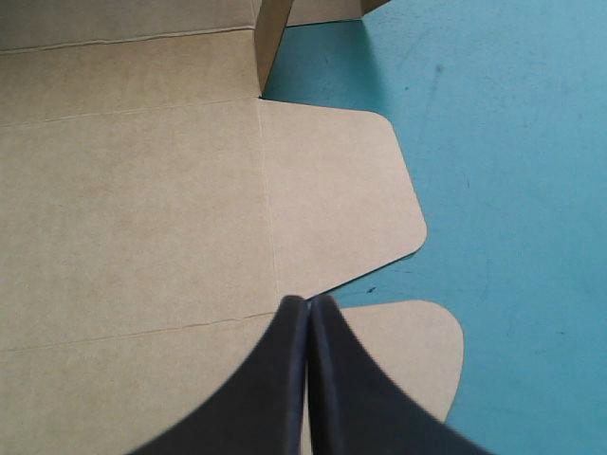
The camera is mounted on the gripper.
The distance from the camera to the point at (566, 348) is 9.8 inches.
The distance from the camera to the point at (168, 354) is 9.8 inches.
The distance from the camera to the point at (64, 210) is 12.1 inches.
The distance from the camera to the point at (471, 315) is 10.3 inches.
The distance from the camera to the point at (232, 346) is 9.9 inches.
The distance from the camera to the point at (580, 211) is 11.8 inches.
